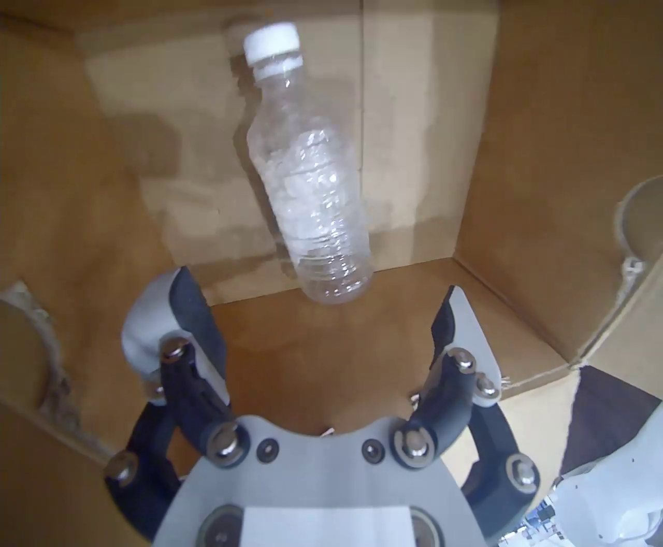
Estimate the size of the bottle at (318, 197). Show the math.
Actual size ≈ 18.2 cm
Opposite edges: (254, 32), (357, 295)
Apparent size = √((357 − 254)² + (295 − 32)²) = 282 px
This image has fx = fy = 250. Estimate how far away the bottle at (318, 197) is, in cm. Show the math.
Distance = focal length × actual size ÷ apparent size = 250 × 18.2 ÷ 282 = 16.1 cm
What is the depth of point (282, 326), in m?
0.220
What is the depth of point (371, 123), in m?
0.192
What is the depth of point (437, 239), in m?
0.266
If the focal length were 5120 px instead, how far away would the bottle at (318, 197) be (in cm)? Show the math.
Distance = focal length × actual size ÷ apparent size = 5120 × 18.2 ÷ 282 = 330.4 cm
